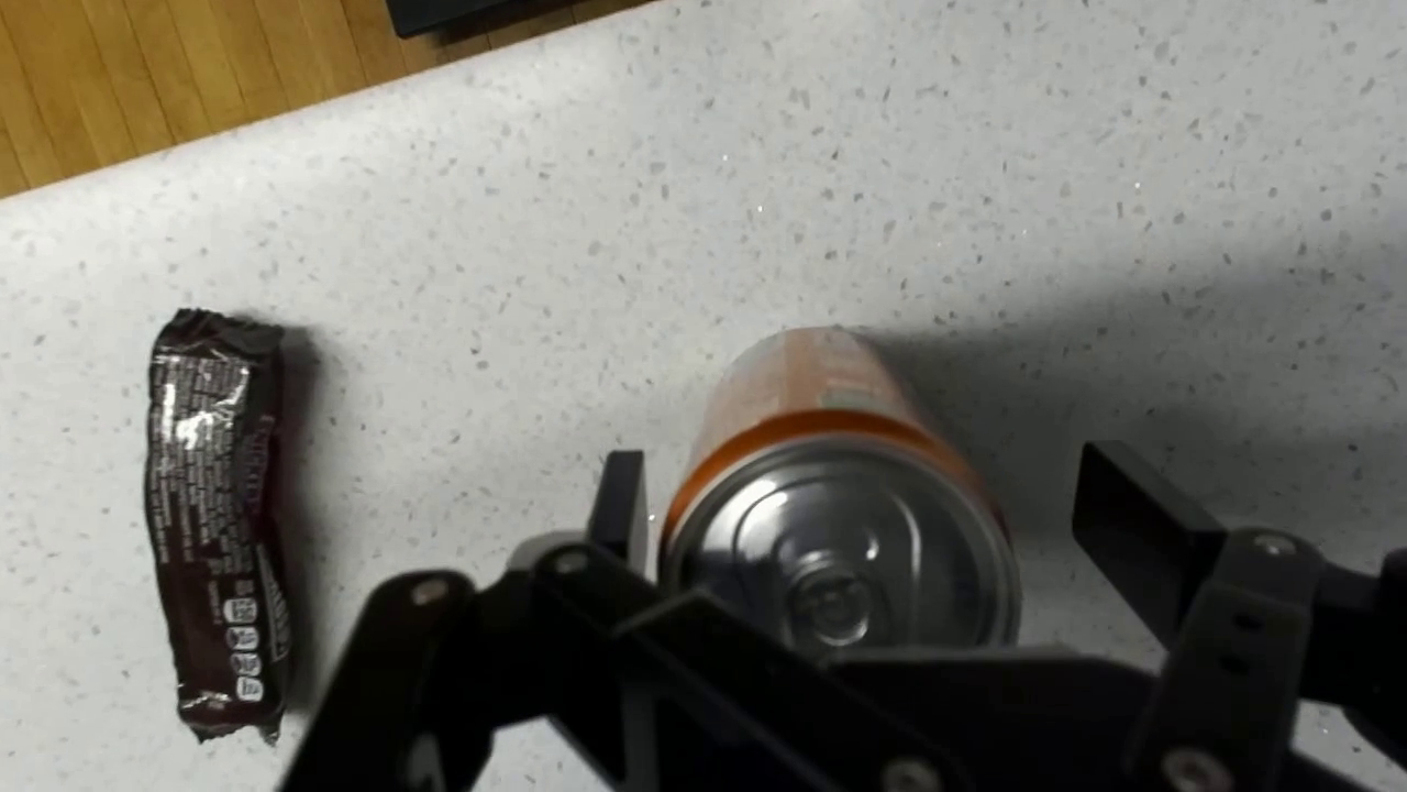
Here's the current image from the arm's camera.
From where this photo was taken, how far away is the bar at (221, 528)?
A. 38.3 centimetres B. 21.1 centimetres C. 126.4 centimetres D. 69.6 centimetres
B

